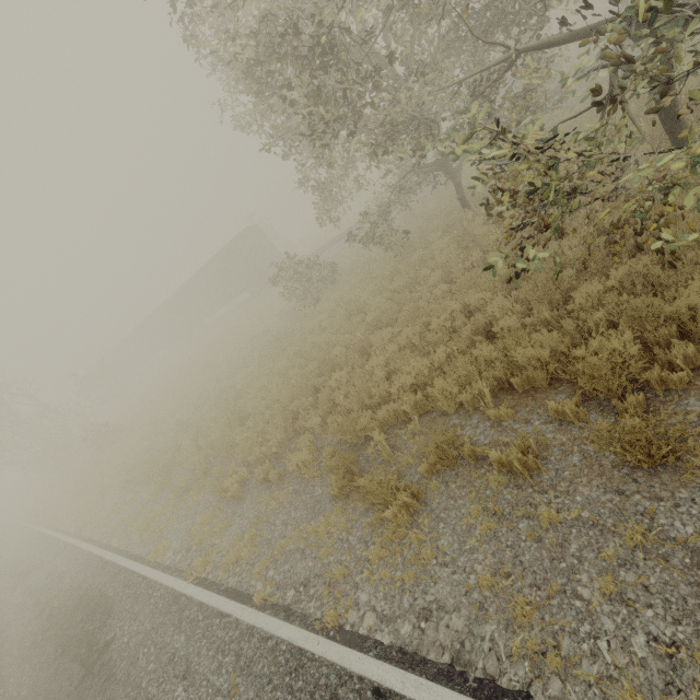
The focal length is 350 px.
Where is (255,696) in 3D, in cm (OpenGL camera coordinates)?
(-110, -403, -407)

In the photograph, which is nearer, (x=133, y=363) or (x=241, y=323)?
(x=241, y=323)

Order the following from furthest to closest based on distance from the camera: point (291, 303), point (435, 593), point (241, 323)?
point (241, 323) → point (291, 303) → point (435, 593)

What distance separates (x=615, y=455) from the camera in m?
3.52

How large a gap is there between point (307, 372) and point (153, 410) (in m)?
17.0

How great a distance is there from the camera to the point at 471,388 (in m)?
5.93

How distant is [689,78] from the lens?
31.1 ft

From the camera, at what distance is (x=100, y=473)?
18781 millimetres

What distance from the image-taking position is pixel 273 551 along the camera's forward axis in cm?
602

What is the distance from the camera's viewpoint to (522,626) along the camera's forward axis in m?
3.21

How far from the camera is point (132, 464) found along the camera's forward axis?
1559cm

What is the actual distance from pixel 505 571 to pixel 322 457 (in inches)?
167

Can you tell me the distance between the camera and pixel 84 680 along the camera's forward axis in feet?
20.2

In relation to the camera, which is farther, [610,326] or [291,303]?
[291,303]

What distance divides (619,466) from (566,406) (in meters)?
0.81

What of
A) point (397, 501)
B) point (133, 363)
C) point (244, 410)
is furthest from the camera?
point (133, 363)

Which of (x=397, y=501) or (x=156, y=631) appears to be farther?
(x=156, y=631)

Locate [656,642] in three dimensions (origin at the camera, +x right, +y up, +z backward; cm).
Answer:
(232, -222, -265)

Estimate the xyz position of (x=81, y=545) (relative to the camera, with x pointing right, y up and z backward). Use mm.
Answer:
(-9158, -6659, -11938)

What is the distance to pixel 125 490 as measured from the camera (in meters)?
14.1

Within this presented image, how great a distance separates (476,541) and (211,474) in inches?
325

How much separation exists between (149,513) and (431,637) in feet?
33.6

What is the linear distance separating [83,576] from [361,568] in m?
9.65
